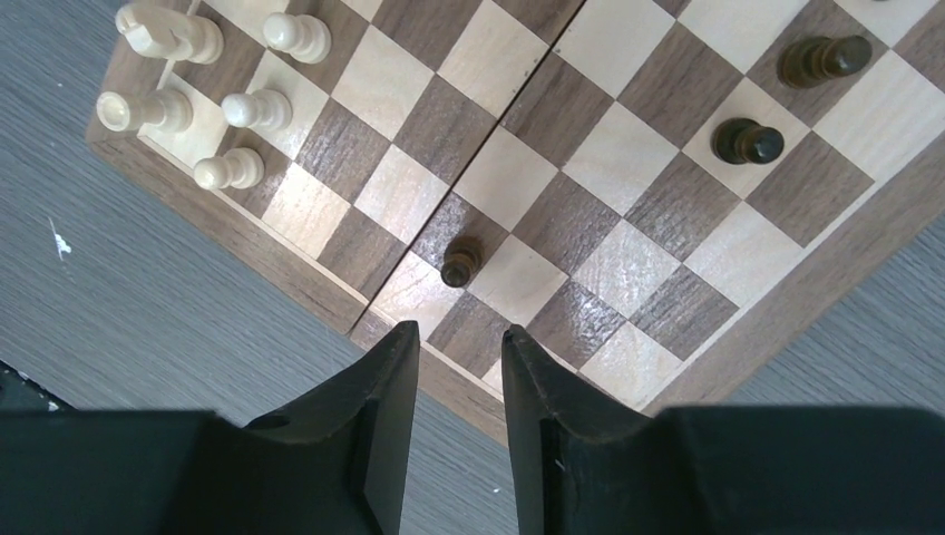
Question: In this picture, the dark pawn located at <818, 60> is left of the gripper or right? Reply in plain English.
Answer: To reach the dark pawn located at <818, 60>, the hand has to go right.

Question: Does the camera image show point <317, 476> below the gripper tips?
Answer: Yes.

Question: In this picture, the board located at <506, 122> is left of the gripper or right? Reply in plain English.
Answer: To reach the board located at <506, 122>, the hand has to go right.

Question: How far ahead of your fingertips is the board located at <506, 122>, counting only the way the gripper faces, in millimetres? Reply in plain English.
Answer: The gripper's remaining advance to be level with the board located at <506, 122> is 74 millimetres.

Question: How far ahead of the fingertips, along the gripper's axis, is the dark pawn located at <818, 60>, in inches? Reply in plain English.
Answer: The axial distance from the jaws to the dark pawn located at <818, 60> is 2.2 inches.

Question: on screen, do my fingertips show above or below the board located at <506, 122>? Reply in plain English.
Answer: The fingertips appear below the board located at <506, 122> in the picture.

